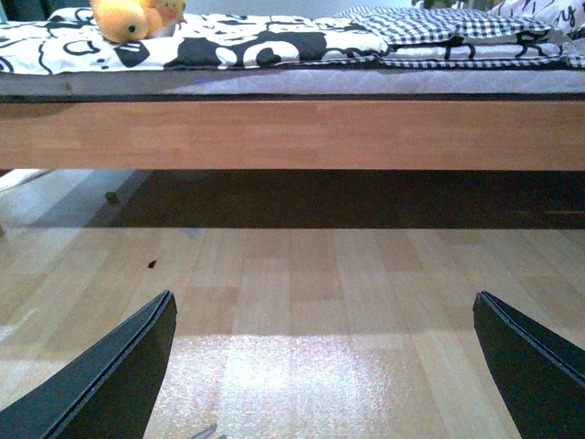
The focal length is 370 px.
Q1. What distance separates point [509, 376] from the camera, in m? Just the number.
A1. 0.087

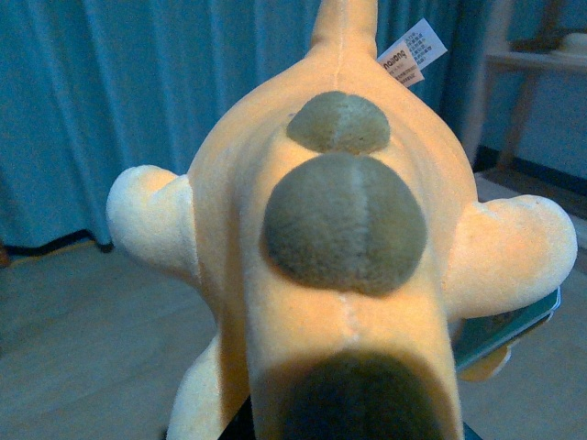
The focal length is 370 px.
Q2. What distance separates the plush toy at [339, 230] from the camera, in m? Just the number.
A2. 0.055

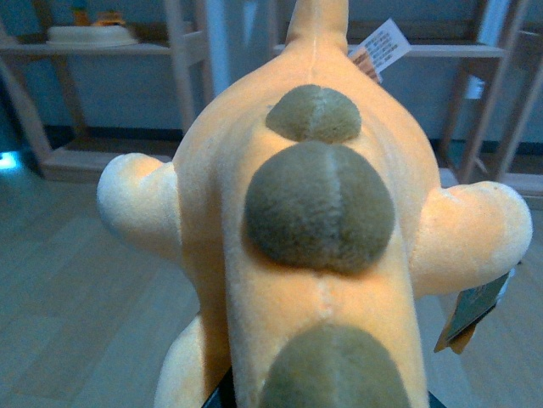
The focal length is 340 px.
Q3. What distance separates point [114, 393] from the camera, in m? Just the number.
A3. 0.615

